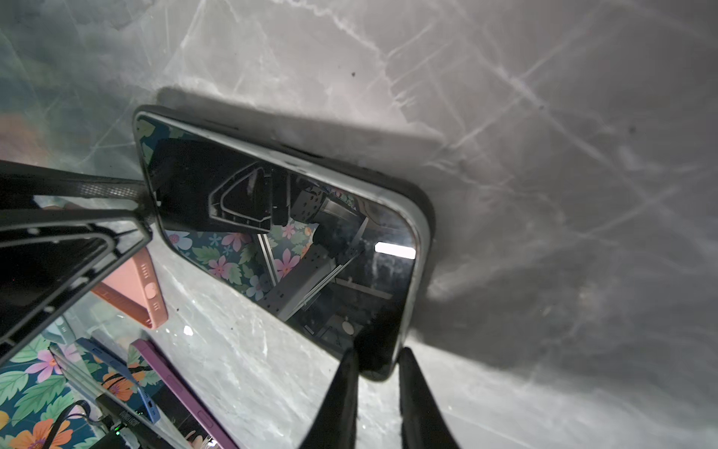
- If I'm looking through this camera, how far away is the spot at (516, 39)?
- Approximately 0.062 m
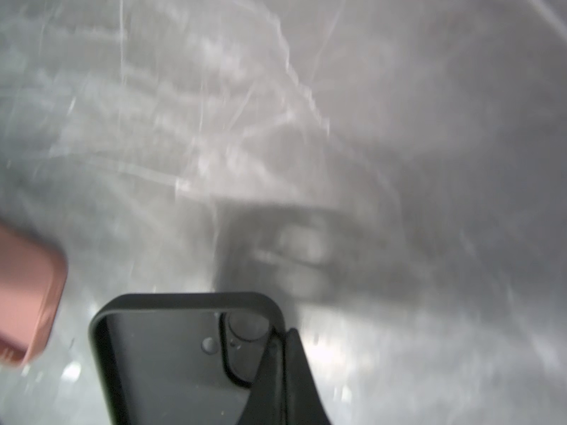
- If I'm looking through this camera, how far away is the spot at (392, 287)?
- Approximately 0.132 m
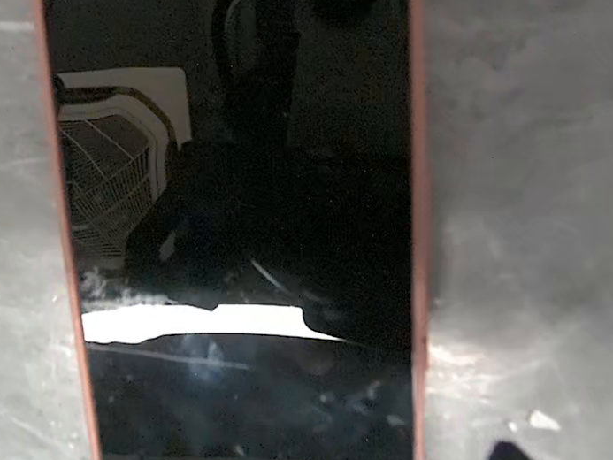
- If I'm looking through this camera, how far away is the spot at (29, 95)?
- Approximately 0.123 m
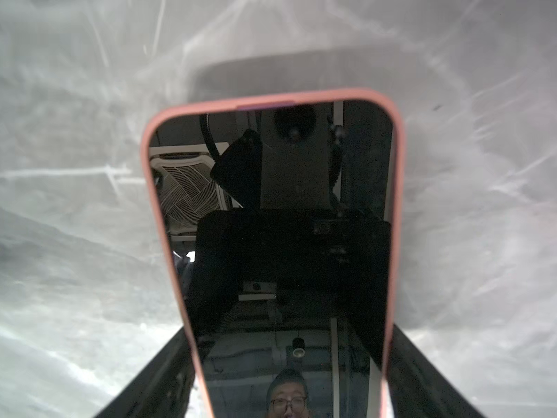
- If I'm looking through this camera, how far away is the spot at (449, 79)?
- Approximately 0.073 m
